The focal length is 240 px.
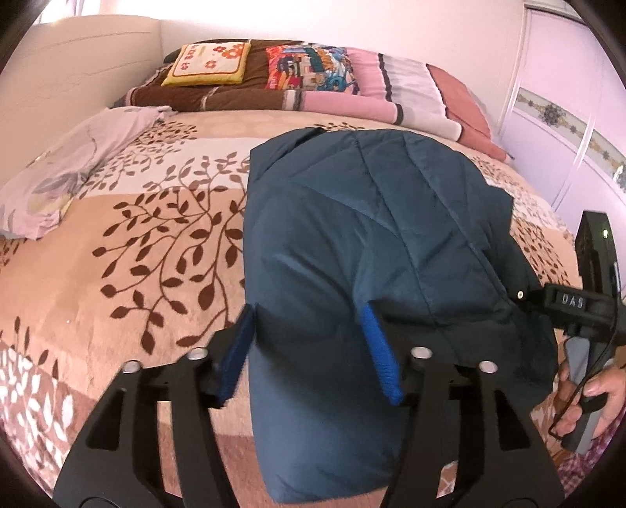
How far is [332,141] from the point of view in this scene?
0.612ft

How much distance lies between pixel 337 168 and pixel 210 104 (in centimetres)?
80.8

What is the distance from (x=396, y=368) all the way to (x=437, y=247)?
0.079 metres

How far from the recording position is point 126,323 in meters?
0.180

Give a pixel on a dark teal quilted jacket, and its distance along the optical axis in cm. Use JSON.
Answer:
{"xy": [372, 219], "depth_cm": 13.7}

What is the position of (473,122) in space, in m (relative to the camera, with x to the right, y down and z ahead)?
(0.910, -0.713, 0.950)

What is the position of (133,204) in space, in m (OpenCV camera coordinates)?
(-0.287, -0.075, 0.308)

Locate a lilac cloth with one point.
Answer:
(59, 176)

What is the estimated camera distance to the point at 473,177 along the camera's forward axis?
0.149m

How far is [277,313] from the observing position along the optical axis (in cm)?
11.9

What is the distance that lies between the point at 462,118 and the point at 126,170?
1.421 metres

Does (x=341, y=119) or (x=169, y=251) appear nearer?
(x=169, y=251)

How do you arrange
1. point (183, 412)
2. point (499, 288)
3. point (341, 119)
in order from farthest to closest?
point (341, 119) > point (499, 288) > point (183, 412)

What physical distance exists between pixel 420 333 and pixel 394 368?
0.048m

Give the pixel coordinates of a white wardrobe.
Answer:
(567,117)

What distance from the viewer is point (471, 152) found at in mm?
808

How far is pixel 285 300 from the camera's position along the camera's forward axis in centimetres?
12.2

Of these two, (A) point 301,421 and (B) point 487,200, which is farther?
(B) point 487,200

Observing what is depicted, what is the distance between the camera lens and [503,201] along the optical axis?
0.470 feet

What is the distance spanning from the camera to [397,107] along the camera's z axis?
0.787 m
